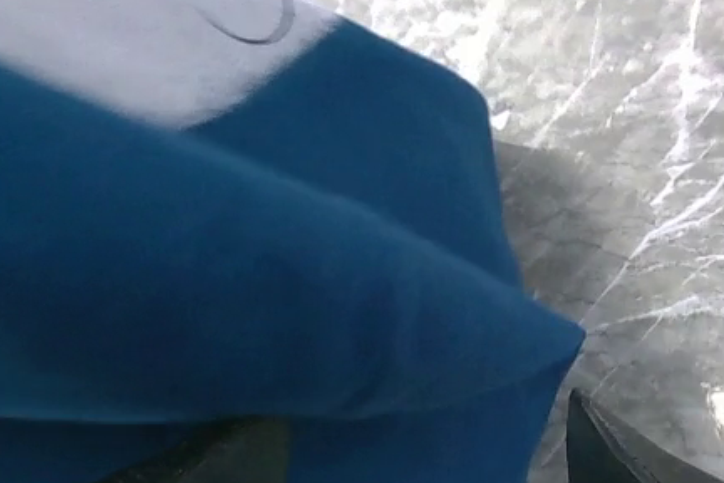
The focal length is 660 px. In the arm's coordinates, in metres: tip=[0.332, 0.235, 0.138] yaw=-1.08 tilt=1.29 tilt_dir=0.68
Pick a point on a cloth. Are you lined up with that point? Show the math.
Cloth: at (193, 203)
Going straight down, the gripper lands at: (423, 412)
Error right in the picture ≈ -0.006 m
Error up in the picture ≈ 0.026 m
Picture right, in the arm's axes = (cos(yaw), sin(yaw)) = (cos(-1.08), sin(-1.08)) = (0.471, -0.882)
Picture up, in the arm's axes = (-sin(yaw), cos(yaw)) = (0.882, 0.471)
Move = error right × picture right + error up × picture up = -0.006 × (0.471, -0.882) + 0.026 × (0.882, 0.471) = (0.020, 0.018) m
Goal = tip + move = (0.332, 0.235) + (0.020, 0.018) = (0.352, 0.253) m
Length of the move = √(0.020² + 0.018²) = 0.027 m
Lined up (within 0.02 m)? 0.027 ≥ 0.02, so no
